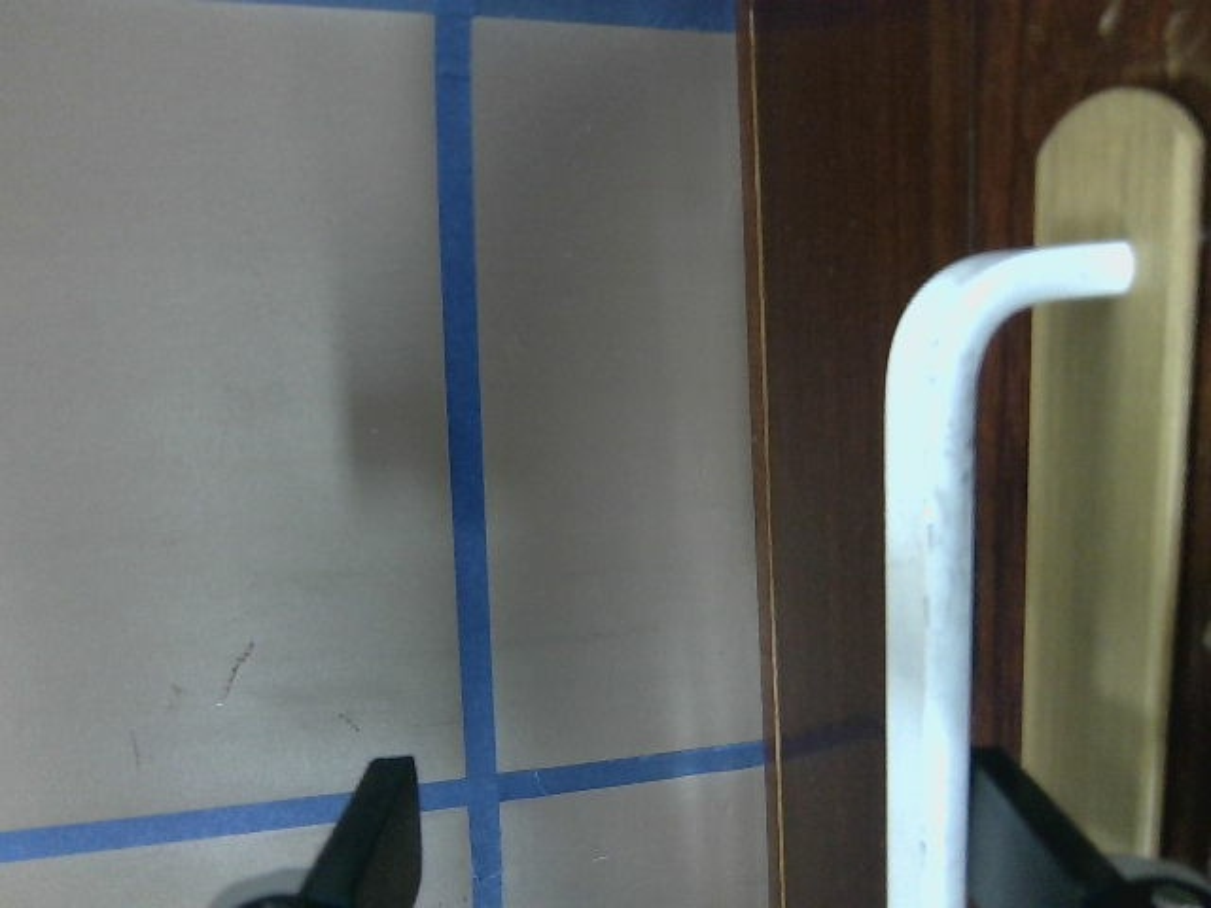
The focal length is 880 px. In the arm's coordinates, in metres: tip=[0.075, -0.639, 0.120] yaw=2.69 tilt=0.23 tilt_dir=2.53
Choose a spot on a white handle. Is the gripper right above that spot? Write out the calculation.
White handle: pixel (931, 570)
Going straight down, the gripper lands at: (562, 581)
Error right in the image ≈ 0.028 m
Error up in the image ≈ 0.045 m
Image right, in the arm's axes = (cos(yaw), sin(yaw)) = (cos(2.69), sin(2.69)) = (-0.900, 0.436)
Image up, in the arm's axes = (-sin(yaw), cos(yaw)) = (-0.436, -0.900)
Move = error right * image right + error up * image up = 0.028 * (-0.900, 0.436) + 0.045 * (-0.436, -0.900) = (-0.045, -0.028) m
New position = tip + move = (0.075, -0.639) + (-0.045, -0.028) = (0.030, -0.667) m
Distance to move = sqrt((-0.045)^2 + (-0.028)^2) = 0.053 m
Lined up (within 0.02 m)? 0.053 >= 0.02, so no
